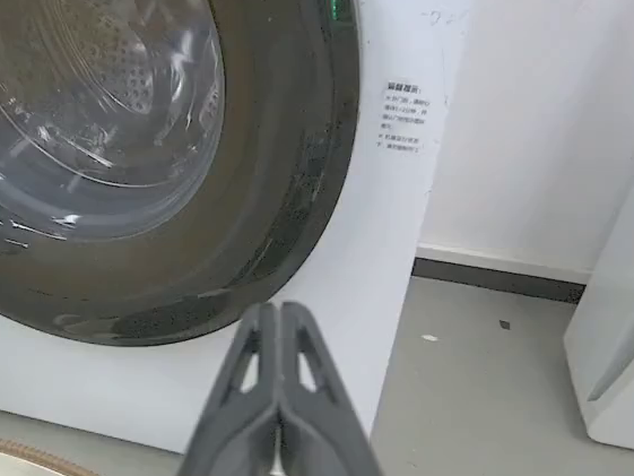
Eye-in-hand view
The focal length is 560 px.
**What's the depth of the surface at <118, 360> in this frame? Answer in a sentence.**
The range from the camera to the surface at <118, 360> is 57.7 centimetres.

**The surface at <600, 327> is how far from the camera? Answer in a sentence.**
Looking through the camera, the surface at <600, 327> is about 77.9 centimetres away.

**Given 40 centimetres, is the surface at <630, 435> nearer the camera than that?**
no

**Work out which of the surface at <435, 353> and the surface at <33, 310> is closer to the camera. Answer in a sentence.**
From the camera's viewpoint, the closer of the surface at <435, 353> and the surface at <33, 310> is the surface at <33, 310>.

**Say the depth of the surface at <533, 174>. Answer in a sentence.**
The surface at <533, 174> appears at a camera distance of 92.6 centimetres.

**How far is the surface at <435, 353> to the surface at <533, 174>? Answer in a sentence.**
In the real scene, the surface at <435, 353> and the surface at <533, 174> are separated by 32.5 centimetres, point to point.

